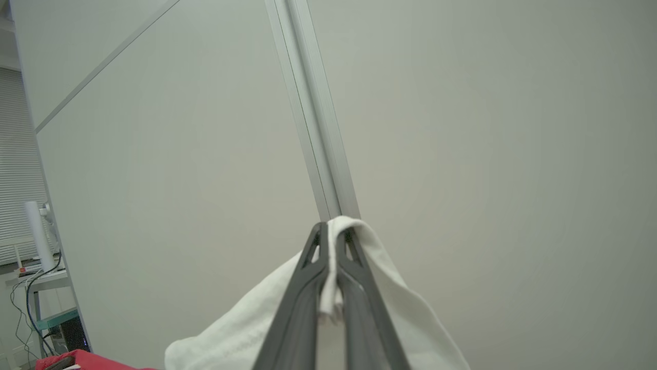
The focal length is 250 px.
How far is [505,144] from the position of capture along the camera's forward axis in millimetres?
325

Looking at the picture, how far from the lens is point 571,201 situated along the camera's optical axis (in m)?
0.30

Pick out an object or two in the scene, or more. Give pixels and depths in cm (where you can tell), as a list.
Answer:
- white sleeve (400, 287)
- metal post (313, 113): 42.3 cm

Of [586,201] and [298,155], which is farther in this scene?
[298,155]

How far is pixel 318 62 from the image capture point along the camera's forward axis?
400 millimetres

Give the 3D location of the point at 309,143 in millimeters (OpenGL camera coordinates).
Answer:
(-33, 104, -427)

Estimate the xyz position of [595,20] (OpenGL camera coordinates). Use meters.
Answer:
(0.305, 0.211, -0.266)

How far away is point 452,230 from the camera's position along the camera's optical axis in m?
0.37

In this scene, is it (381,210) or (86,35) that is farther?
(86,35)

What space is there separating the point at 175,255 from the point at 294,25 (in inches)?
20.48

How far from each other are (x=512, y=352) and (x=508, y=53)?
401 mm

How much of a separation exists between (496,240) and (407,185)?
14.3 centimetres

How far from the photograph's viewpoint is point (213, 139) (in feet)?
1.60

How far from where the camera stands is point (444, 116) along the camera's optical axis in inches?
14.21

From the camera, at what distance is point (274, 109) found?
435 mm

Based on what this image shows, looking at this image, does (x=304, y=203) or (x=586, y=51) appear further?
(x=304, y=203)

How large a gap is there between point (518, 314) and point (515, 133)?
0.24m

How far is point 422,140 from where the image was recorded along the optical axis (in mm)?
381
